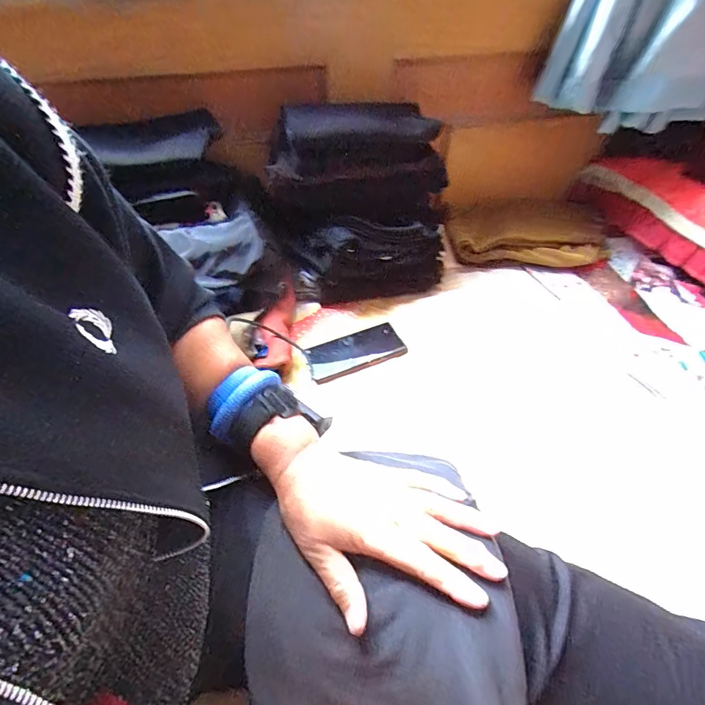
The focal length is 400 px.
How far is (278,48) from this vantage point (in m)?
0.663

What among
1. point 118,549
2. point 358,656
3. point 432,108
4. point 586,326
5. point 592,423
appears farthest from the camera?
point 432,108

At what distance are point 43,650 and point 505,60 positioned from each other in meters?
0.911

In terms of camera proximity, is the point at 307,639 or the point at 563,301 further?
the point at 563,301

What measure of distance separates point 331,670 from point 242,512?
0.449 ft

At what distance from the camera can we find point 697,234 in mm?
678

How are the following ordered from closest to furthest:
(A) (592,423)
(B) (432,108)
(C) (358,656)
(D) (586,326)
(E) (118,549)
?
(E) (118,549), (C) (358,656), (A) (592,423), (D) (586,326), (B) (432,108)

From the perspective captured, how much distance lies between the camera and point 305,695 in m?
0.300

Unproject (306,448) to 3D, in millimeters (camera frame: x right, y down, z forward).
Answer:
(-39, 81, 338)

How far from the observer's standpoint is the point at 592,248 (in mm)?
784

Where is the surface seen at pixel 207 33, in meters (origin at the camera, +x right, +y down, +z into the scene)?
(-0.237, -0.521, 0.656)

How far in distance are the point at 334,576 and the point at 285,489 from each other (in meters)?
0.073

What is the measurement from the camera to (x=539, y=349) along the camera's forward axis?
0.674 meters

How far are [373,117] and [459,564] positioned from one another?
66.8 cm

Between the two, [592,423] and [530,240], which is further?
[530,240]

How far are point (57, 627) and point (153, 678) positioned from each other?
0.372 ft

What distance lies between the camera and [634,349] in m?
0.641

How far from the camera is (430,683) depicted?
28.5 centimetres

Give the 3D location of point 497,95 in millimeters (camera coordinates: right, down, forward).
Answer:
(272, -482, 752)

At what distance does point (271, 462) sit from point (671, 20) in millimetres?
819

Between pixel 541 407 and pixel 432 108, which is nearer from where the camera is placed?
pixel 541 407

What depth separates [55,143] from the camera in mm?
204

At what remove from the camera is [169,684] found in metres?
0.258
